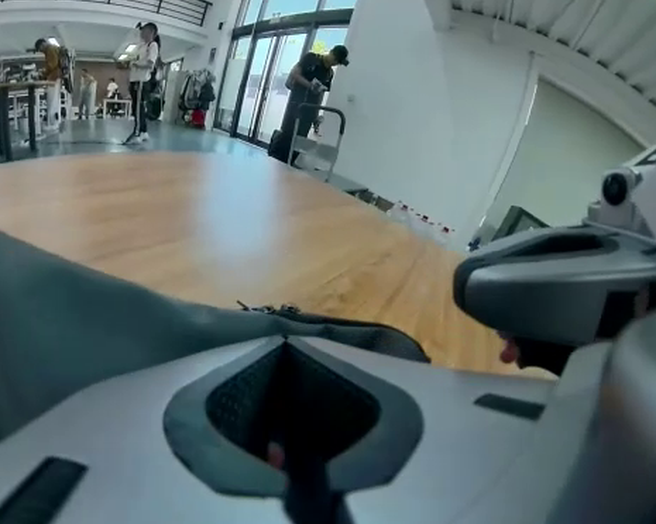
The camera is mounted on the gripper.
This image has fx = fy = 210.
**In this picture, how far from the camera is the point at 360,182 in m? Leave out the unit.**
2.72

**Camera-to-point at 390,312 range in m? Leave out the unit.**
0.28

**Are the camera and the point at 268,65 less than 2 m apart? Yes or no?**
No

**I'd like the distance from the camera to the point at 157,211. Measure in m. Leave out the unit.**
0.24

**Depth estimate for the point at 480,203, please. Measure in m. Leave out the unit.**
2.12

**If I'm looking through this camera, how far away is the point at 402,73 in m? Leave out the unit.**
1.98

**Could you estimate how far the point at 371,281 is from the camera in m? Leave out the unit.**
0.32

